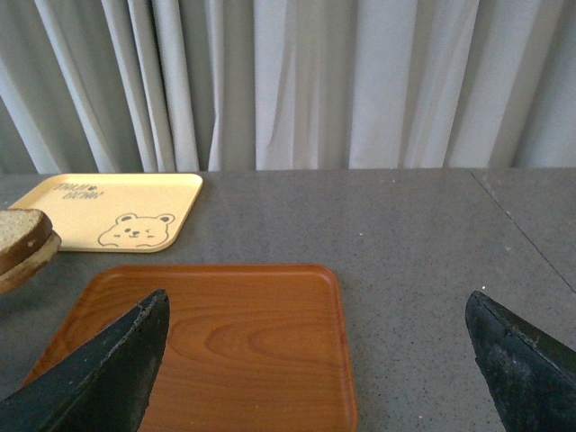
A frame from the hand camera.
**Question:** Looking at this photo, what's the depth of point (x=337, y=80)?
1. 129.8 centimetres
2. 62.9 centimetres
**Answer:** 2. 62.9 centimetres

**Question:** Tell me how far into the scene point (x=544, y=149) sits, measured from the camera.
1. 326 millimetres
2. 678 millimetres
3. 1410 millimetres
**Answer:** 2. 678 millimetres

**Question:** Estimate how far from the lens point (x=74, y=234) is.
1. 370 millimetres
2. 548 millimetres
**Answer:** 2. 548 millimetres

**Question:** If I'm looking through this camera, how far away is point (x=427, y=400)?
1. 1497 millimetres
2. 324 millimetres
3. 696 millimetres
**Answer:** 2. 324 millimetres

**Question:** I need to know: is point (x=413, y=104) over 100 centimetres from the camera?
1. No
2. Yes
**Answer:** 1. No

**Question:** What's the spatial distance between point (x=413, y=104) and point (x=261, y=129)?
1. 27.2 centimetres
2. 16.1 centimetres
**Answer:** 1. 27.2 centimetres

